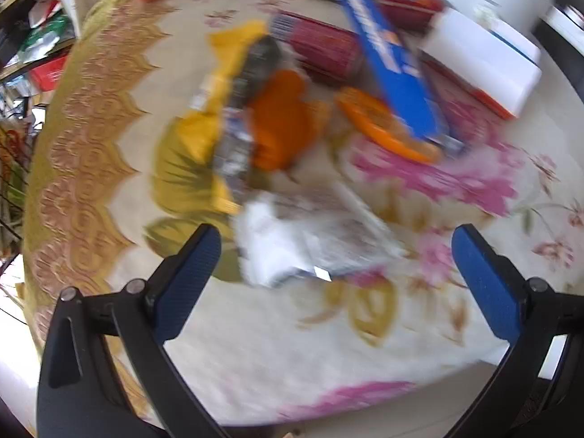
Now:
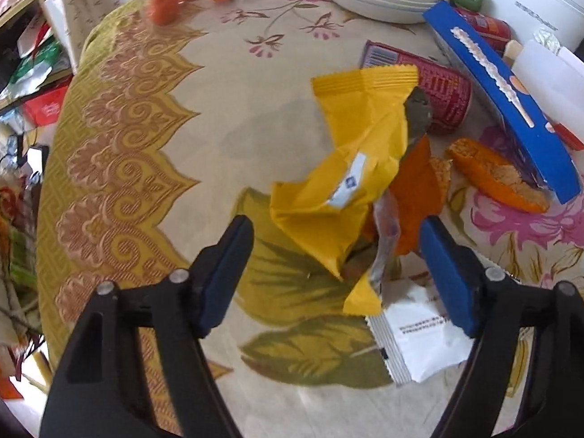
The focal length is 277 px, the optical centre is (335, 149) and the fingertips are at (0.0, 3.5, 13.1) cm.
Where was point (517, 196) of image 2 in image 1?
[402, 145]
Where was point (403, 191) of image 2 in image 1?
[264, 117]
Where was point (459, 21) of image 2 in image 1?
out of view
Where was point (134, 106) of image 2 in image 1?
[117, 63]
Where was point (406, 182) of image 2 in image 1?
[267, 110]
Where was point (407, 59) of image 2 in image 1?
[306, 23]
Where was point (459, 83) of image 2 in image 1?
[348, 41]
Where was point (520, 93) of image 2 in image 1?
[391, 45]
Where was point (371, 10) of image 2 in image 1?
out of view
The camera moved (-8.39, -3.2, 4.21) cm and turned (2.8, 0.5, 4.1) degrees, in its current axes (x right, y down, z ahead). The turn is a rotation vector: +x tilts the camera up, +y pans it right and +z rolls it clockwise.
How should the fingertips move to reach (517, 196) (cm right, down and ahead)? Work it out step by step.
In image 1: (402, 145)
Lens distortion: too large to triangulate
Depth by eye ≈ 16.4 cm
Right of the camera ≈ 13.0 cm
Down from the camera ≈ 3.4 cm
From the fingertips = (right, down, depth) − fingertips = (13.0, 3.4, 16.4) − (0.0, 3.5, 13.1) = (13.0, -0.1, 3.3) cm
Would the fingertips close on that exact spot? no
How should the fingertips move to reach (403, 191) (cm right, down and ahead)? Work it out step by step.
In image 1: (264, 117)
Lens distortion: small
With the camera's turn undone = (264, 117) rotated by (-2.8, -0.5, -4.1) degrees = (260, 136)
Disparity in x = 260 − 403 = -143 px
Pixels from centre = 260 − 335 = -75 px
Depth = (focal length × move right − pixels from centre × move ahead) / disparity = (277 × (-8.39) − (-75) × 4.21) / (-143) = (-2324.03 − (-315.75)) / (-143) = -2008.28 / (-143) = 14.0 cm
Right of the camera ≈ 3.6 cm
Down from the camera ≈ 2.2 cm
From the fingertips = (right, down, depth) − fingertips = (3.6, 2.2, 14.0) − (0.0, 3.5, 13.1) = (3.6, -1.3, 0.9) cm
Would the fingertips close on that exact spot? maybe
